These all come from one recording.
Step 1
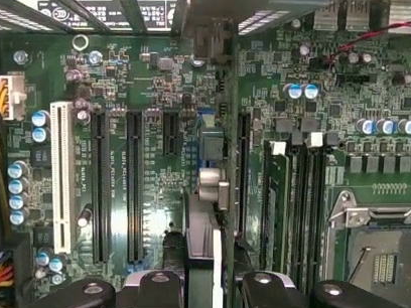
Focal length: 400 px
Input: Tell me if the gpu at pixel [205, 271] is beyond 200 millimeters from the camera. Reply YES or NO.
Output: NO
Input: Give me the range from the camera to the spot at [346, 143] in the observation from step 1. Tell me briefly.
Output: 245 millimeters.
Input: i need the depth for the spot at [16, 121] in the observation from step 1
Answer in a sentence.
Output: I'd estimate 222 millimeters.
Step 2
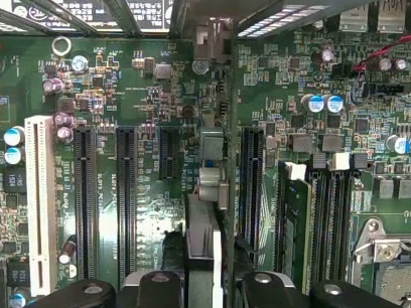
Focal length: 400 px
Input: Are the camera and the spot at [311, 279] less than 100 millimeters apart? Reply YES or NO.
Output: NO
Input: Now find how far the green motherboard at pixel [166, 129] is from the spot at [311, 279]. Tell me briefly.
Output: Straight line: 111 millimeters.
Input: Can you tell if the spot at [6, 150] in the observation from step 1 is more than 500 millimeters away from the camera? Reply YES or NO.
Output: NO
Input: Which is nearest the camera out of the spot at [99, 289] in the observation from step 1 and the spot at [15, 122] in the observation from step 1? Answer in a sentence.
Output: The spot at [99, 289] in the observation from step 1 is closer.
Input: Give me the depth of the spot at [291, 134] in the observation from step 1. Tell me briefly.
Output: Maybe 223 millimeters.
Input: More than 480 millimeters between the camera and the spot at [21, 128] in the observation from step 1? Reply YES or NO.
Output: NO
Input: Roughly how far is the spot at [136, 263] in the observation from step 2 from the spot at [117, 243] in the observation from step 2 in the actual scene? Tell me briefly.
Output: About 14 millimeters apart.
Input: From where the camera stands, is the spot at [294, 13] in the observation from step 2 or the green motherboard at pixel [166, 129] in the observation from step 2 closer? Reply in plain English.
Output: Going with the spot at [294, 13] in the observation from step 2.
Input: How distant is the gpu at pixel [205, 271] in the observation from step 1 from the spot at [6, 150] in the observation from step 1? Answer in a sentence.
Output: They're about 153 millimeters apart.
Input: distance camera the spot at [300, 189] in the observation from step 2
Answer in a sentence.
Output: It's roughly 184 millimeters from the lens.
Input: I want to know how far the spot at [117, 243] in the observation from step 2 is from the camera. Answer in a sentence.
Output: The depth is 203 millimeters.
